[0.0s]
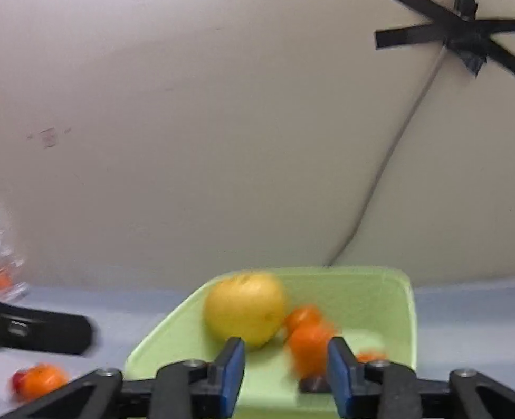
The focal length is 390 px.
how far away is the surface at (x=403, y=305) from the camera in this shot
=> About 10.2 in
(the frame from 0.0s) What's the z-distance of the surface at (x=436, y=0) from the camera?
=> About 12.0 in
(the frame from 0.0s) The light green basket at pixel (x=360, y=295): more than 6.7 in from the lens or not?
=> Yep
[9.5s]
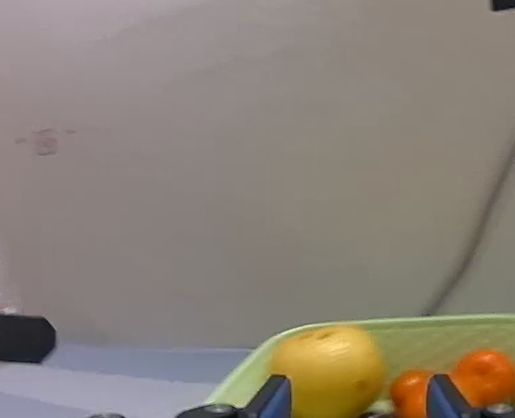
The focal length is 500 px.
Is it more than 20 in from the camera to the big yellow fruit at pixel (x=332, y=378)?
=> Nope
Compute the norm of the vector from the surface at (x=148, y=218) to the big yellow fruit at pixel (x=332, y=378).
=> About 10.1 in
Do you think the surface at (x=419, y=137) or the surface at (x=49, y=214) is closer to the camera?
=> The surface at (x=419, y=137)
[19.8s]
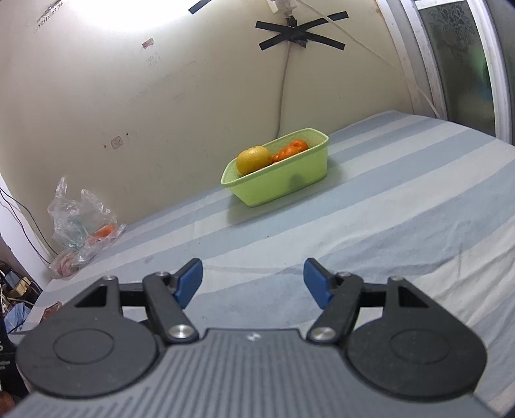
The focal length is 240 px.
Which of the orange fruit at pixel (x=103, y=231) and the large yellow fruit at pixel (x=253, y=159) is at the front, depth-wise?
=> The large yellow fruit
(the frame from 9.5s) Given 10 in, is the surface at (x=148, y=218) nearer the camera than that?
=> Nope
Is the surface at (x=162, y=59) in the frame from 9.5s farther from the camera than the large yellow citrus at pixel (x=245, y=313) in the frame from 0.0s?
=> Yep
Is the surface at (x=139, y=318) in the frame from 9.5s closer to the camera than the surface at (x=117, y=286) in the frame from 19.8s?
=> Nope
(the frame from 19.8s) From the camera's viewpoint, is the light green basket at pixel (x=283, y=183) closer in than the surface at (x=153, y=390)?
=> Nope
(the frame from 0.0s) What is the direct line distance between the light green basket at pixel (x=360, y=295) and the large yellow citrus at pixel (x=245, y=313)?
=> About 3.8 in
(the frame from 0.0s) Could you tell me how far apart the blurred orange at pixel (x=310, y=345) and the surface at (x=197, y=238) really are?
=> About 9.2 in
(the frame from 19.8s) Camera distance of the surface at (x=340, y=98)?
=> About 19.9 in
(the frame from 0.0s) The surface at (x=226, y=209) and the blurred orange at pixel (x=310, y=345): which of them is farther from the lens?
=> The surface at (x=226, y=209)
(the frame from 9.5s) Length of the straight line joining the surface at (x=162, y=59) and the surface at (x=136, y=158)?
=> About 3.6 in
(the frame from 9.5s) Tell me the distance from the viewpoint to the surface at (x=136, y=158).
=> About 17.6 in
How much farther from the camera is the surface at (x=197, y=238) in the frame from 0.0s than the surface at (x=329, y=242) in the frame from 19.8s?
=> 8.8 in
